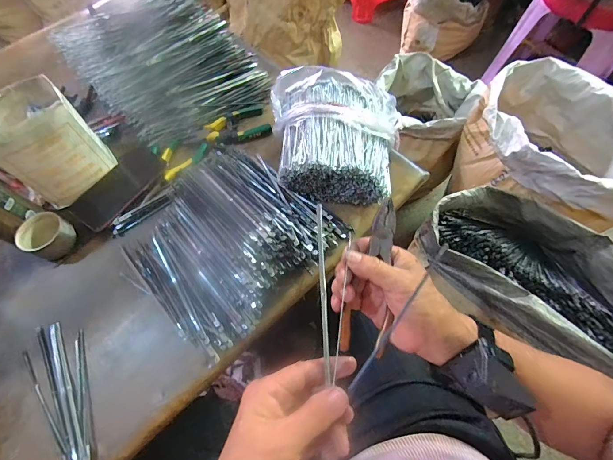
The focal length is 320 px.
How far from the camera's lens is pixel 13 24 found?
155.2 centimetres

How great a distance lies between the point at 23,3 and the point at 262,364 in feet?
6.512

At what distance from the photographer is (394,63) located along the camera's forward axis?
95.8cm

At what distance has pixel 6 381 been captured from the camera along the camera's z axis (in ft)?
1.392

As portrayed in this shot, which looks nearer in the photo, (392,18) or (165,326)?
(165,326)

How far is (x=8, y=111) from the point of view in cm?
46.1

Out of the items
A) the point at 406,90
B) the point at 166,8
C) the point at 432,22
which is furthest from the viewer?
the point at 432,22

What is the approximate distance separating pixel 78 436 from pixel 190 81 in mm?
545

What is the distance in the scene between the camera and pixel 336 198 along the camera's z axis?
0.512 metres

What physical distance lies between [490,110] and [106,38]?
734 millimetres

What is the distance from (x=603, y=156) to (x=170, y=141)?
1.043 m

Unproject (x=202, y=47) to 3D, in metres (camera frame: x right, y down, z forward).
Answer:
(-0.193, -0.339, 0.588)

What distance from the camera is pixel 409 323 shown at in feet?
0.956

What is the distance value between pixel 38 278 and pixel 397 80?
1046 mm

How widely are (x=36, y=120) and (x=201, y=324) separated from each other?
1.117 feet

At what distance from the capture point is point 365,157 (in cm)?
46.9

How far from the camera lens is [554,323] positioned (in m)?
0.488

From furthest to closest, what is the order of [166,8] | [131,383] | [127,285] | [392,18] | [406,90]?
[392,18], [406,90], [166,8], [127,285], [131,383]

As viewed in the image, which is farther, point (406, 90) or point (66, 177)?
point (406, 90)

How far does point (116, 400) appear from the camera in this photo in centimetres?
41.1

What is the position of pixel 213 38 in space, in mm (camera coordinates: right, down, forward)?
(-177, -367, 605)

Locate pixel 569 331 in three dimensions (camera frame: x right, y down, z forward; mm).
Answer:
(382, 147, 480)

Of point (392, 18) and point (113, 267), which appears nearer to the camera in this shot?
point (113, 267)
